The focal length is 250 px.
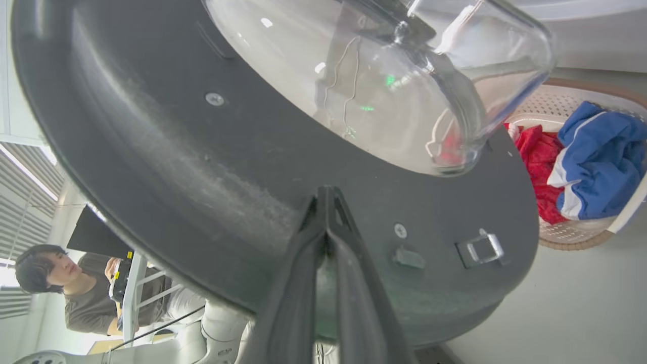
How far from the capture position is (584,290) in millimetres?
416

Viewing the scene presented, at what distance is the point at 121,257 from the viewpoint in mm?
931

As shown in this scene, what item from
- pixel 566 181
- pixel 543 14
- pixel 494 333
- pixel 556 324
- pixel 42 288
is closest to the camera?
pixel 543 14

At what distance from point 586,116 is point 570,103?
0.054m

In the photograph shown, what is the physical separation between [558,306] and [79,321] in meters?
1.507

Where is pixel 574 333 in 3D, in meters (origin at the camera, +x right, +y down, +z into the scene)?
(0.459, 0.278, 0.417)

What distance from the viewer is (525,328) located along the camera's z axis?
48.2 cm

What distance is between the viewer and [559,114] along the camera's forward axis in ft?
1.392

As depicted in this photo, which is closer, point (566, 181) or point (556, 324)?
point (566, 181)

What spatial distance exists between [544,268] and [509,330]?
15.4 cm

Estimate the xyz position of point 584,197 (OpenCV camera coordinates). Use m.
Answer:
(0.387, 0.026, 0.346)

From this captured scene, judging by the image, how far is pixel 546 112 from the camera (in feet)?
1.467

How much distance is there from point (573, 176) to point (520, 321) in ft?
1.080

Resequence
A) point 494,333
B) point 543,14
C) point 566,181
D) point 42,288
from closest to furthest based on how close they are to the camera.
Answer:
1. point 543,14
2. point 566,181
3. point 494,333
4. point 42,288

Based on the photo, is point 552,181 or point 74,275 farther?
point 74,275

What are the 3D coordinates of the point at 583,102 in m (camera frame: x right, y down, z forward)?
(0.403, -0.118, 0.360)

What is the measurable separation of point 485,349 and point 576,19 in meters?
0.639

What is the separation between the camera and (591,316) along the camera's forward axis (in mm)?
401

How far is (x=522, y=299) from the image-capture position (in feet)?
1.624

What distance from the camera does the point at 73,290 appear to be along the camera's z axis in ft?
3.127

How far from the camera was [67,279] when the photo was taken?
3.109ft

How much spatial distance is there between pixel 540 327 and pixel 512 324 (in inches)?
1.99

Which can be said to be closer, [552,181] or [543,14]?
[543,14]
